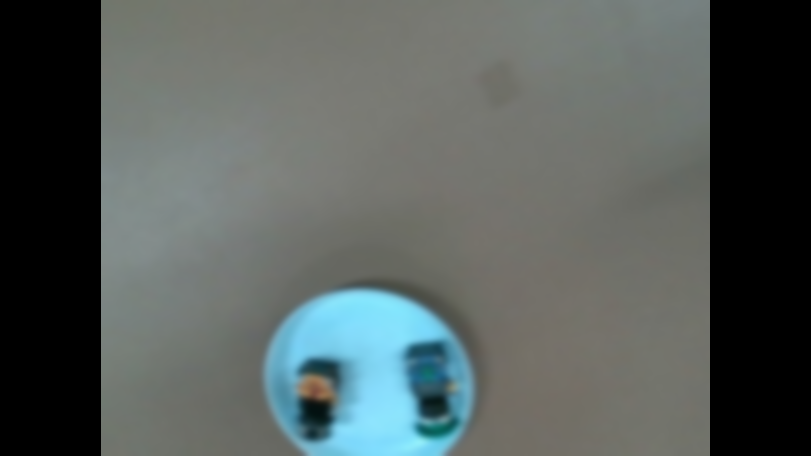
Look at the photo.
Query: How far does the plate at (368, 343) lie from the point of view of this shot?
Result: It's roughly 0.498m from the lens.
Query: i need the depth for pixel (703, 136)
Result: Maybe 0.432m.
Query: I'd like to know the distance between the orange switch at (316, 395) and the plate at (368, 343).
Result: Straight line: 0.064m.
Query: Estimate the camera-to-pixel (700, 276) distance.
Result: Somewhere near 0.454m.
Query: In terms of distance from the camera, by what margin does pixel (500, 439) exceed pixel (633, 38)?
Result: About 0.080m.
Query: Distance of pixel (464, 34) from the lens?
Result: Around 0.438m.
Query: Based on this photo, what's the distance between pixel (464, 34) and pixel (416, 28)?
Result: roughly 0.036m
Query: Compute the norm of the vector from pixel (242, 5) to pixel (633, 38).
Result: 0.292m
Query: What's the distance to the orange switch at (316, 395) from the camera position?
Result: I'd say 0.484m.
